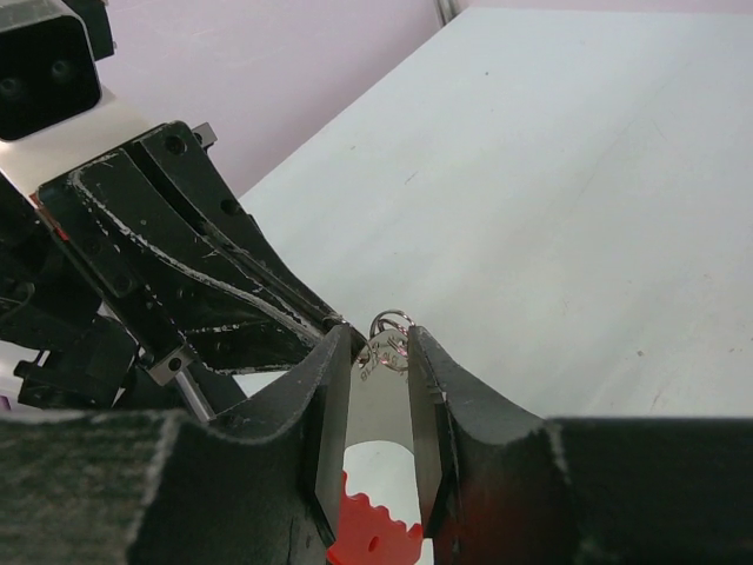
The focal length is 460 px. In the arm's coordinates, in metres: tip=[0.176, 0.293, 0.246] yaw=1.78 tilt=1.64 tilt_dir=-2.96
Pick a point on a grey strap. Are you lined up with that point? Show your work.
Grey strap: pixel (382, 394)
Going straight down, the gripper lands at: (519, 532)
Error right in the picture ≈ -0.014 m
Error up in the picture ≈ 0.002 m
Picture right, in the arm's axes = (cos(yaw), sin(yaw)) = (cos(1.78), sin(1.78)) = (-0.208, 0.978)
Picture up, in the arm's axes = (-sin(yaw), cos(yaw)) = (-0.978, -0.208)
Move = error right × picture right + error up × picture up = -0.014 × (-0.208, 0.978) + 0.002 × (-0.978, -0.208) = (0.001, -0.014) m
New position = tip + move = (0.176, 0.293) + (0.001, -0.014) = (0.177, 0.279) m
Length of the move = √(0.001² + (-0.014)²) = 0.014 m
Lined up (within 0.02 m)? 0.014 < 0.02, so yes
